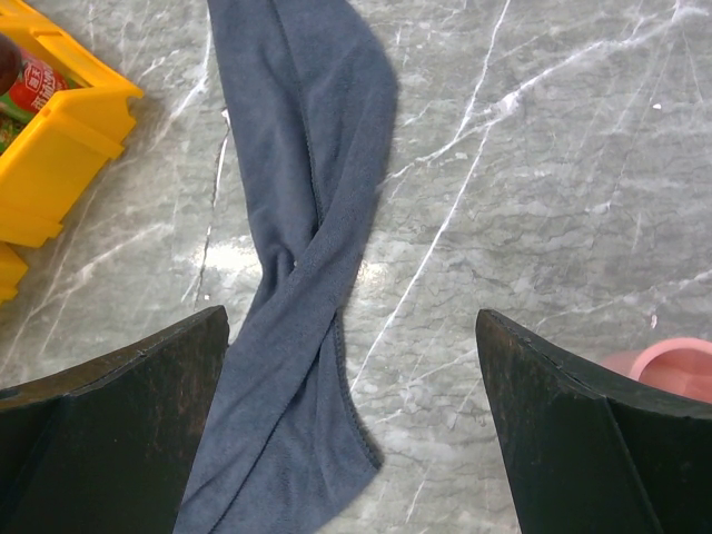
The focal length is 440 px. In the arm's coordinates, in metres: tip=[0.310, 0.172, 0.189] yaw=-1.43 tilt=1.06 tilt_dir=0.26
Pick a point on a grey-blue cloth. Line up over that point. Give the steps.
Grey-blue cloth: at (285, 456)
Spot straight below the gripper: (411, 329)
Offset right in the picture ≈ -0.092 m
Offset up in the picture ≈ -0.091 m
Picture right, in the arm's axes = (cos(yaw), sin(yaw)) = (cos(-1.43), sin(-1.43)) = (0.140, -0.990)
Picture up, in the arm's axes = (-sin(yaw), cos(yaw)) = (0.990, 0.140)
Move = offset right × picture right + offset up × picture up = -0.092 × (0.140, -0.990) + (-0.091) × (0.990, 0.140) = (-0.103, 0.078) m
New position = tip + move = (0.310, 0.172) + (-0.103, 0.078) = (0.207, 0.250) m
Distance to move = √((-0.103)² + 0.078²) = 0.129 m
Already lined up (within 0.02 m)? 0.129 ≥ 0.02, so no
